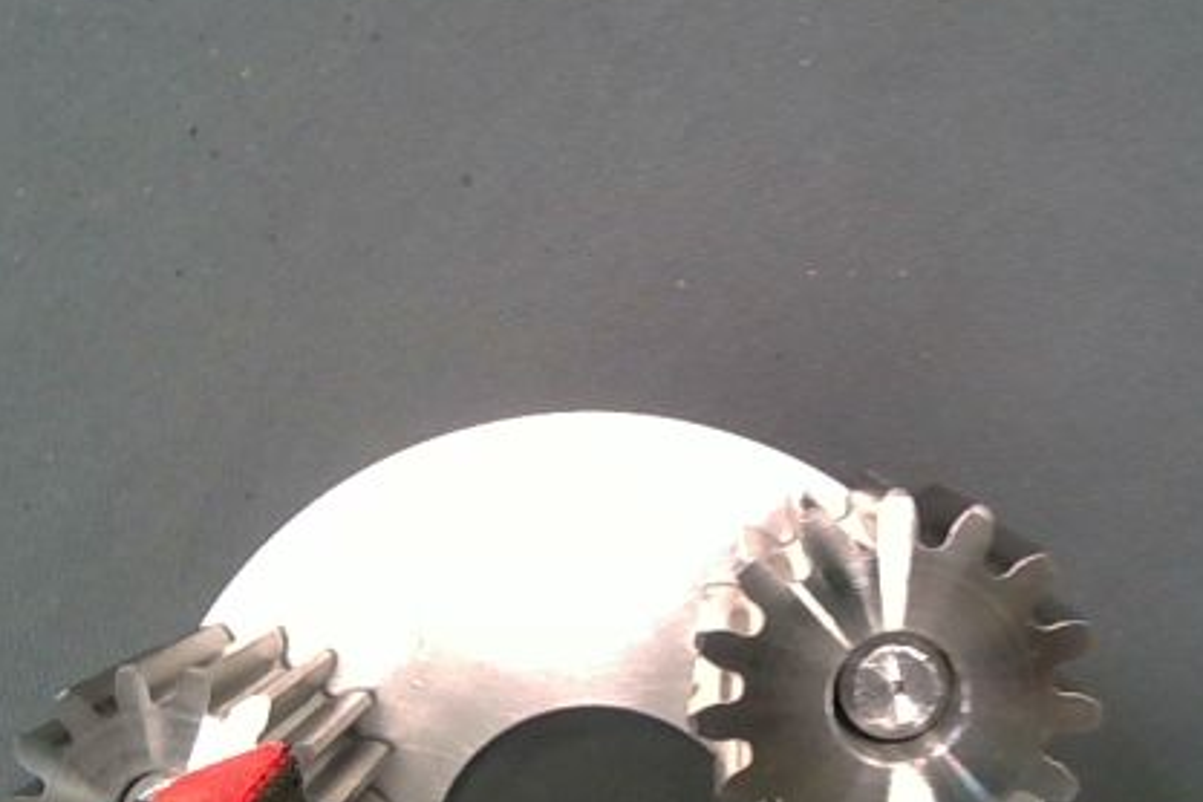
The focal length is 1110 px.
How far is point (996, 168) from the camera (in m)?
0.17
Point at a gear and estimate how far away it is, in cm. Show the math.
Position in the image: (881, 696)
Opposite edges: (696, 690), (1071, 690)
Apparent size = 1071 − 696 = 375 px
True size ≈ 4.5 cm
Distance from the camera = focal length × true size / apparent size = 1110 × 4.5 / 375 = 13.3 cm
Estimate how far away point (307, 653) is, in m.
0.16
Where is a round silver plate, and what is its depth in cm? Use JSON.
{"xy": [503, 575], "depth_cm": 16.3}
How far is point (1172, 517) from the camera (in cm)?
17.4
